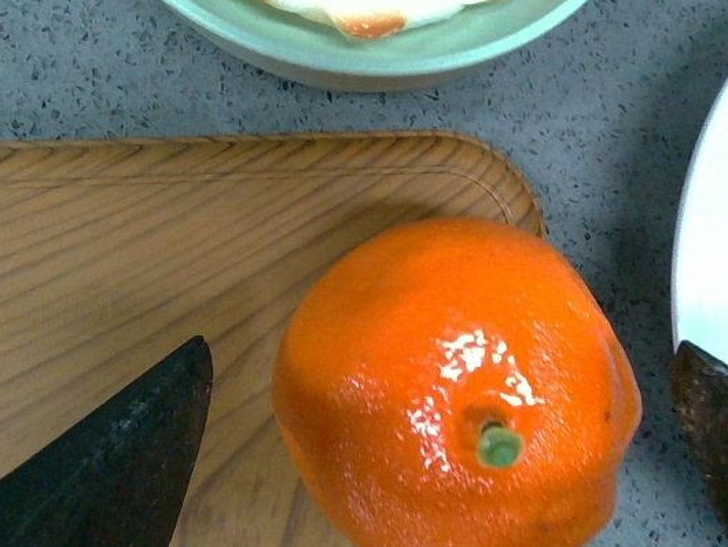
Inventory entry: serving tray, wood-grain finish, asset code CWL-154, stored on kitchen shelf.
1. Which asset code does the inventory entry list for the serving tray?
The serving tray's asset code is CWL-154.
2. Can you tell how far pixel column 388, row 432 is from the camera?
about 91 mm
3. How far does the ungripped orange at column 455, row 396 lie from the point of view of this shot?
about 90 mm
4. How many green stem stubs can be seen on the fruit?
Just one
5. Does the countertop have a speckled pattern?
Yes, it does
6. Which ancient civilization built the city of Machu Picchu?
The Inca
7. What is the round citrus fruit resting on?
The fruit is resting on a brown wood-patterned tray.
